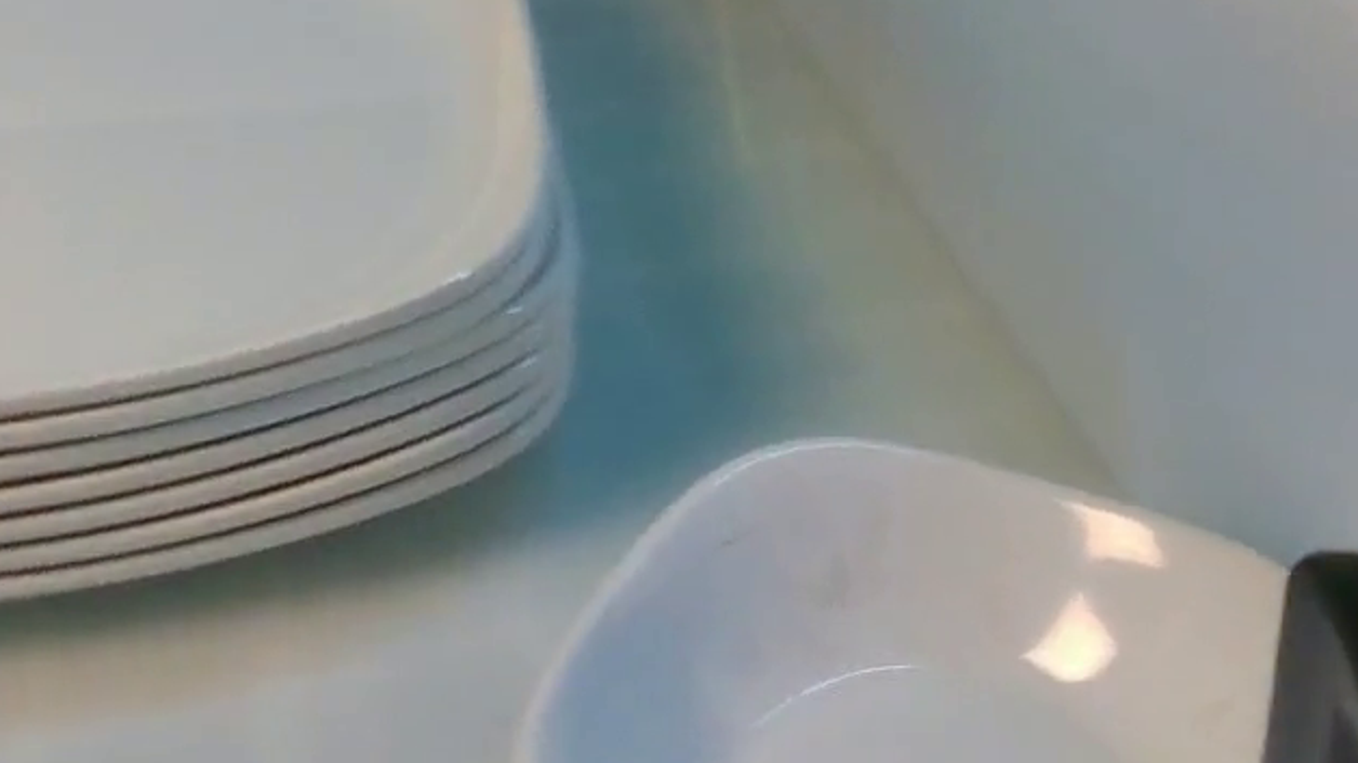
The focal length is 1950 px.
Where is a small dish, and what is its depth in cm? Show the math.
Position in the image: (902, 656)
Edge pixels: (532, 705), (1276, 565)
Size in pixels = sqrt((1276 - 532)^2 + (705 - 565)^2) = 757 px
Physical size: about 13.0 cm
Distance = focal length * physical size / size in pixels = 1950 * 13.0 / 757 = 33.5 cm
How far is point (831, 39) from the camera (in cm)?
54.8
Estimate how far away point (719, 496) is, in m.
0.36
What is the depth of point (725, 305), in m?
0.47
